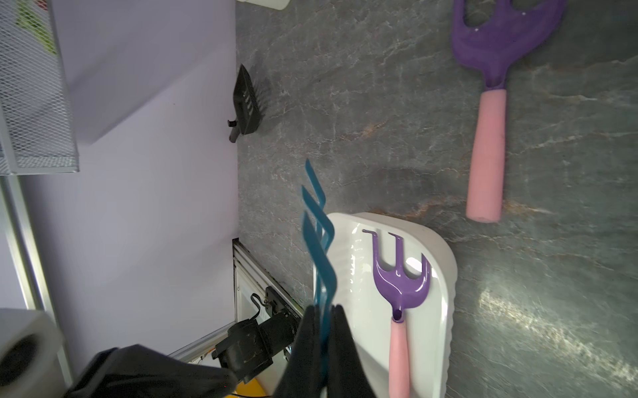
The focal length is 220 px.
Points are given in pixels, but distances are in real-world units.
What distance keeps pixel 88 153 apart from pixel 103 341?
1.375 feet

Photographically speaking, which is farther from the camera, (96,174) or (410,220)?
(96,174)

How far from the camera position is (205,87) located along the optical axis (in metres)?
0.53

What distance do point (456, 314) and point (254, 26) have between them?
560 mm

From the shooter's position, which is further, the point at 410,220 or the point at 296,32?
the point at 296,32

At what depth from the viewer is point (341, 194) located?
0.34 meters

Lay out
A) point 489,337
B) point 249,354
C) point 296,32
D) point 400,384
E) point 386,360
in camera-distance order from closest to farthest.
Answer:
1. point 489,337
2. point 400,384
3. point 386,360
4. point 296,32
5. point 249,354

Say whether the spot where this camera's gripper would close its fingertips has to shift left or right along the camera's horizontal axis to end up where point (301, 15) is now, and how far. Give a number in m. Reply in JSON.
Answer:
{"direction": "left", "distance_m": 0.031}

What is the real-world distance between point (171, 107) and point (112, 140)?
12.7cm

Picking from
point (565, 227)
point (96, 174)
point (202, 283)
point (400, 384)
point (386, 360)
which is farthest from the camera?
point (202, 283)

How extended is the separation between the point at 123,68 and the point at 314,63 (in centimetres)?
38.4

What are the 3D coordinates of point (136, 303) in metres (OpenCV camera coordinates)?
(-0.457, 0.255, 0.555)

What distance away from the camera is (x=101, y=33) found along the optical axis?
0.40 metres

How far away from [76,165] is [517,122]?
0.53m

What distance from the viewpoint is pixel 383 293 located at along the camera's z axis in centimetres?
28.4

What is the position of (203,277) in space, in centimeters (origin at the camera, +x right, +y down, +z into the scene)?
(-34.0, 22.8, 64.9)

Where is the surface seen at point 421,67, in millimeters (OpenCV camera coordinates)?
(104, -122, 231)

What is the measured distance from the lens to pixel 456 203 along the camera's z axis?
223 mm

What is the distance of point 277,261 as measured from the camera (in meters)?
0.50

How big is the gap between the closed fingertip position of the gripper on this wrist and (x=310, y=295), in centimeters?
35.6

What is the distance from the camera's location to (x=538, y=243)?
18.3 centimetres

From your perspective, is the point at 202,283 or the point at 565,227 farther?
the point at 202,283

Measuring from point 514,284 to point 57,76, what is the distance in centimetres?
56.6

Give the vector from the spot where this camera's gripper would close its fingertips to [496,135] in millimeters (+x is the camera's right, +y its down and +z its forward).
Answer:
(142, -95, 86)

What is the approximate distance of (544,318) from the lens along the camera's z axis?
7.32 inches

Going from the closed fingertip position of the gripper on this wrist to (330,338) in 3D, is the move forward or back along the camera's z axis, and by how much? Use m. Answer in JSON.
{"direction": "back", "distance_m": 0.021}

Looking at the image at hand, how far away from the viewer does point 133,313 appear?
0.56m
